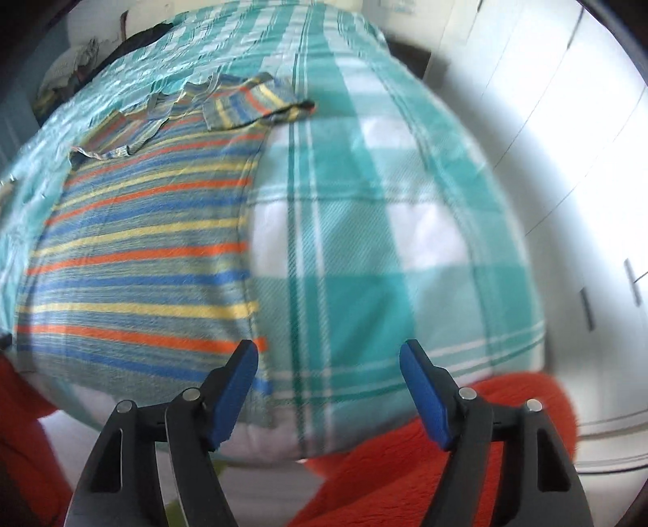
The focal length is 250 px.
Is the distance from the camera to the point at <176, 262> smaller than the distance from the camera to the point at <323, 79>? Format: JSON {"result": true}
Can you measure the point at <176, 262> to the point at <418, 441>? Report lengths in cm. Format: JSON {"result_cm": 24.5}
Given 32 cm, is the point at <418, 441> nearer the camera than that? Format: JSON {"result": true}
